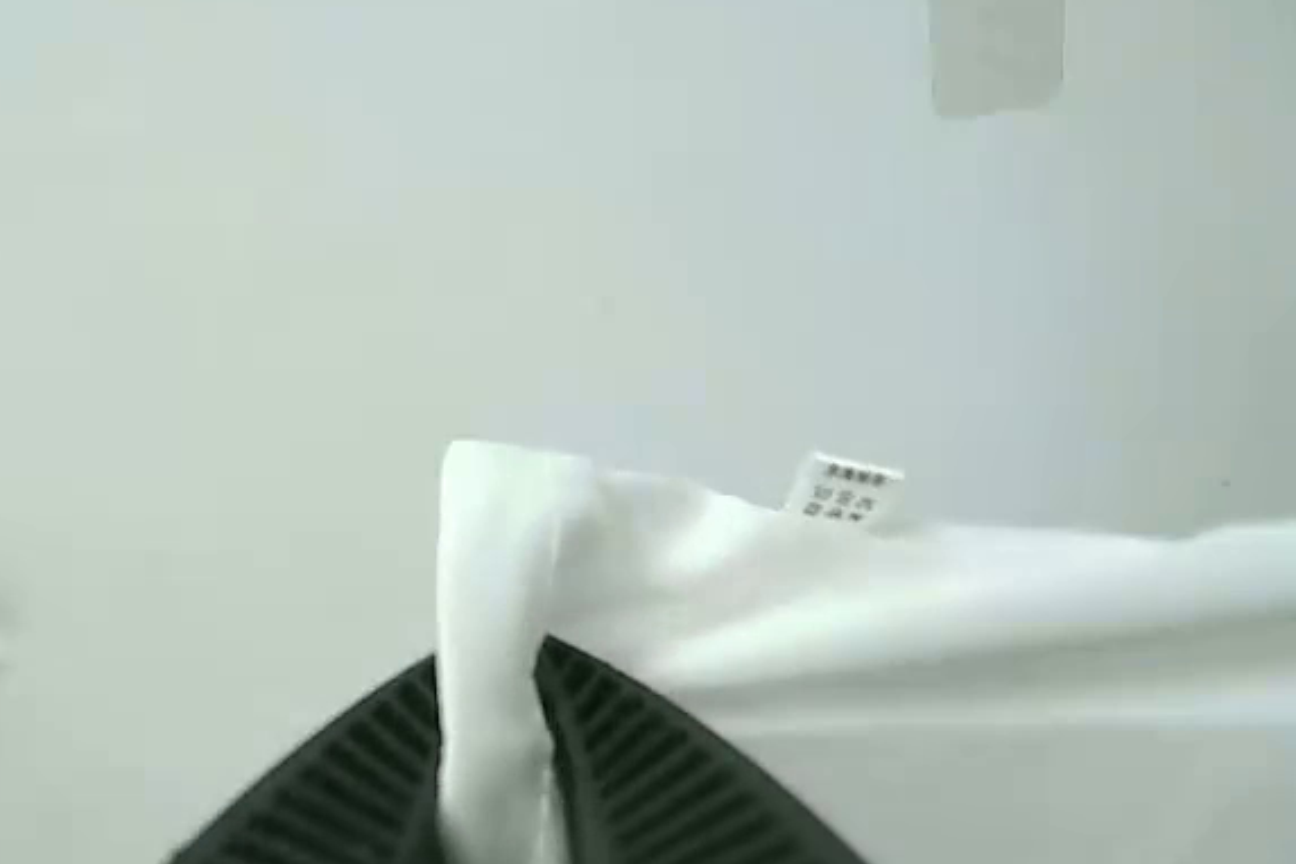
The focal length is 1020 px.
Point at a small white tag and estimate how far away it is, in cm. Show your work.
Pixel: (837, 489)
Edge pixels: (795, 480), (897, 503)
Span in the image = √((897 − 795)² + (503 − 480)²) = 105 px
Actual span ≈ 5.1 cm
Depth = focal length × actual span ÷ span in the image = 1020 × 5.1 ÷ 105 = 49.5 cm
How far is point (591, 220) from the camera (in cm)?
48.1
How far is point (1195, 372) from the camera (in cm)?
47.2
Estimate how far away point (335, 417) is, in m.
0.512
